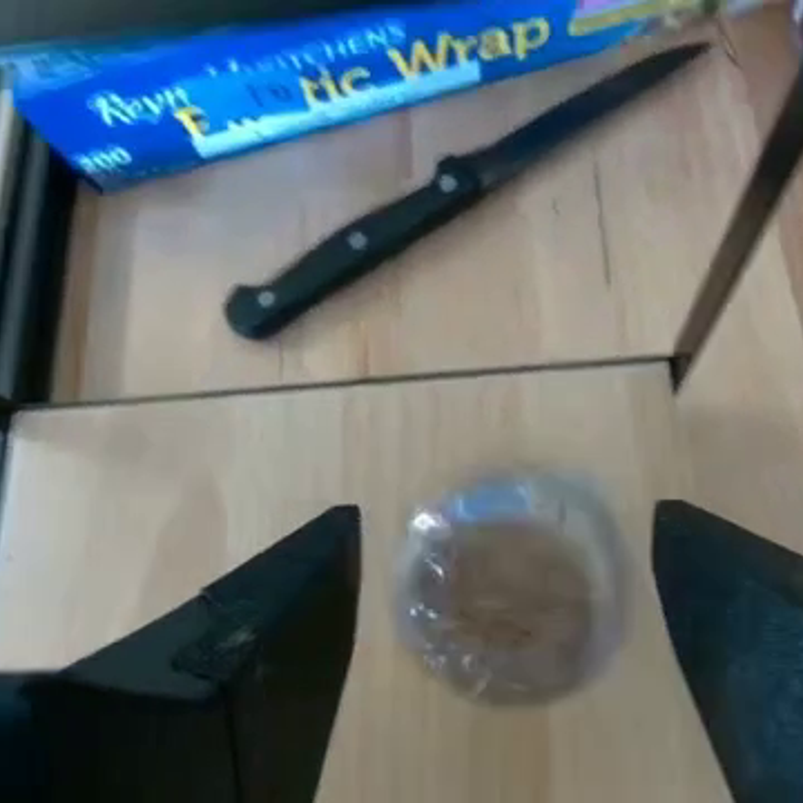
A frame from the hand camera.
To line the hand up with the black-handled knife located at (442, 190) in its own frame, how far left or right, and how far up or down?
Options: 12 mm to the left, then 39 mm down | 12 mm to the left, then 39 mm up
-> 12 mm to the left, then 39 mm up
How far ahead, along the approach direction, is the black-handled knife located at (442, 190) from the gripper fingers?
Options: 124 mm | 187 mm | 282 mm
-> 187 mm
